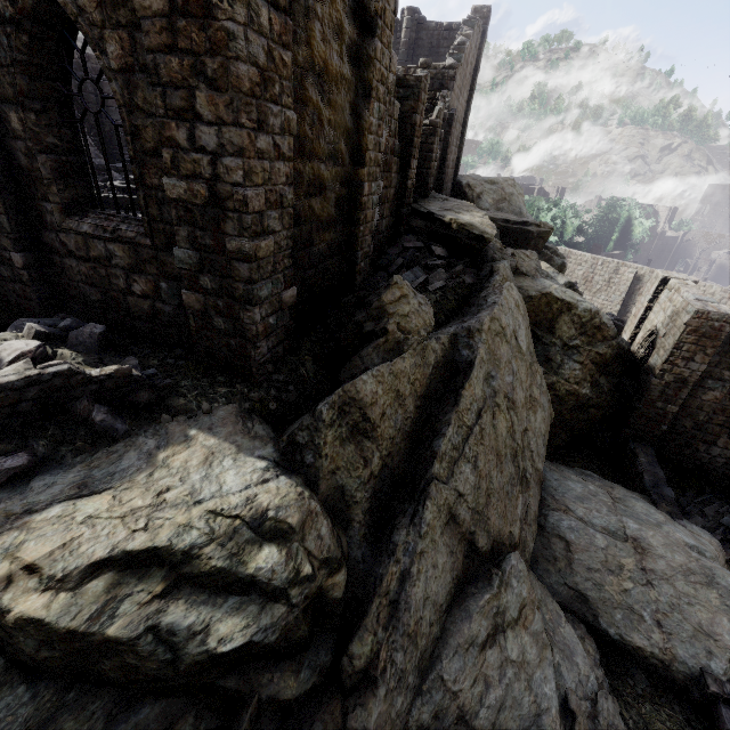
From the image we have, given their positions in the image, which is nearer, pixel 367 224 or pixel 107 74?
pixel 107 74

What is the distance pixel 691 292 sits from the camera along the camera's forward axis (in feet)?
49.2

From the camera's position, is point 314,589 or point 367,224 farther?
point 367,224

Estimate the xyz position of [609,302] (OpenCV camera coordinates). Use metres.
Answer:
(22.98, -5.84, 34.28)

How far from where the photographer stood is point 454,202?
681 inches

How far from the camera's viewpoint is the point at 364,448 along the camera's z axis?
5957mm

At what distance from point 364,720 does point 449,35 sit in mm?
35839

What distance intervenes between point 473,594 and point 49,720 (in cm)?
610

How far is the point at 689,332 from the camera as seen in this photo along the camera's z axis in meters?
13.6

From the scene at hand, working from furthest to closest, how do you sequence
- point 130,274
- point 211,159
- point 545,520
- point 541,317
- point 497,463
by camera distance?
point 541,317, point 545,520, point 497,463, point 130,274, point 211,159

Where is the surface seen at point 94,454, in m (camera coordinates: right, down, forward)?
(-3.55, 1.17, 4.79)

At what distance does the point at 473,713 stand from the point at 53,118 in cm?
1172

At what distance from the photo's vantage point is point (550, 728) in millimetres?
6609

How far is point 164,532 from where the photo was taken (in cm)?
397

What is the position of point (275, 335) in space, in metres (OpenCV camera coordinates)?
(-1.60, -0.52, 6.50)

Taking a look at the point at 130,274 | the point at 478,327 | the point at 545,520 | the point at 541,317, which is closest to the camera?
the point at 130,274

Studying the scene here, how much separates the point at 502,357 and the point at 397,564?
6417 mm

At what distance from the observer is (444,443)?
7.19 metres

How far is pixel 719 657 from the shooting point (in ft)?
27.7

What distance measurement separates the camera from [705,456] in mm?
15578

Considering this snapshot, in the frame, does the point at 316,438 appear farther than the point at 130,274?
No

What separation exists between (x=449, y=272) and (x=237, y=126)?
9.76 m

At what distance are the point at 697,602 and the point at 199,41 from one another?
49.3 feet
